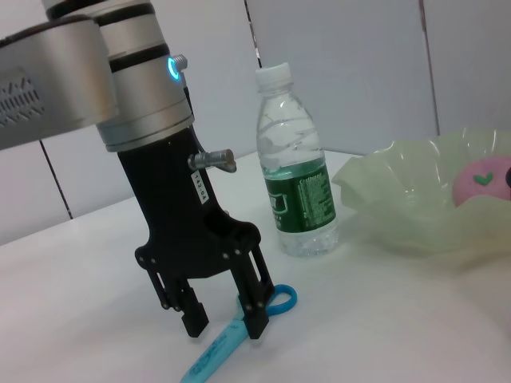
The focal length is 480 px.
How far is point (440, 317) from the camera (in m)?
0.329
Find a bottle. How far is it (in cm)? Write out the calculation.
Location: (295, 168)
Opposite edges: (269, 67), (316, 254)
Size in pixels = √((316 - 269)² + (254 - 67)²) = 193 px
Physical size ≈ 17.5 cm
Depth = focal length × physical size / size in pixels = 480 × 17.5 / 193 = 43.5 cm
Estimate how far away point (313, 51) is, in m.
0.743
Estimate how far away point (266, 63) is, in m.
0.878
